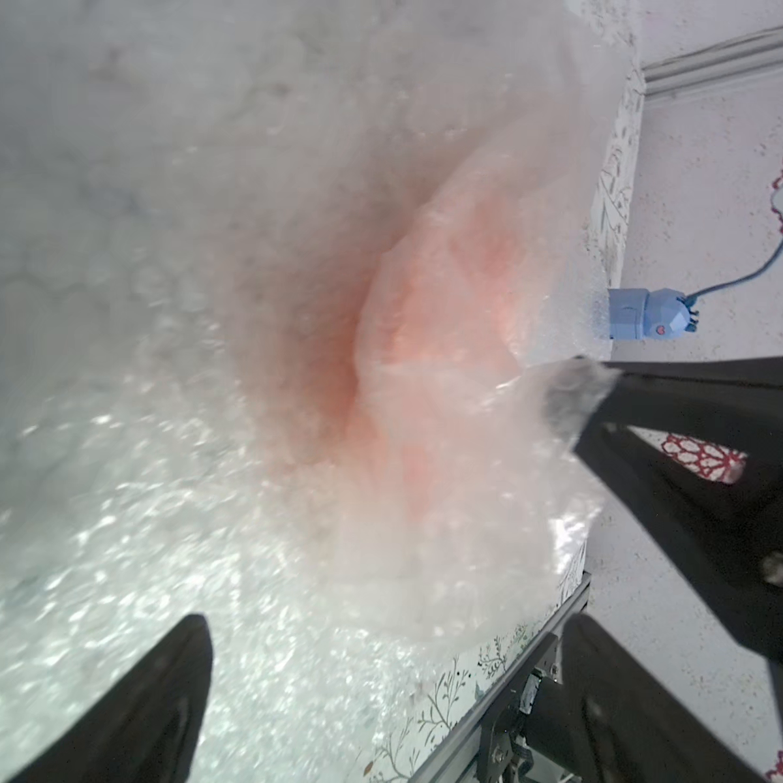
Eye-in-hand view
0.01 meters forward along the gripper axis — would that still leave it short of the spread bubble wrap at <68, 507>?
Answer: yes
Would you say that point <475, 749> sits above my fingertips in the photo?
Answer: no
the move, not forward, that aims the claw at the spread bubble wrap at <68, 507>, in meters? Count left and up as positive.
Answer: 0.084, 0.012
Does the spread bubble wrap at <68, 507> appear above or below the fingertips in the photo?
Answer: above
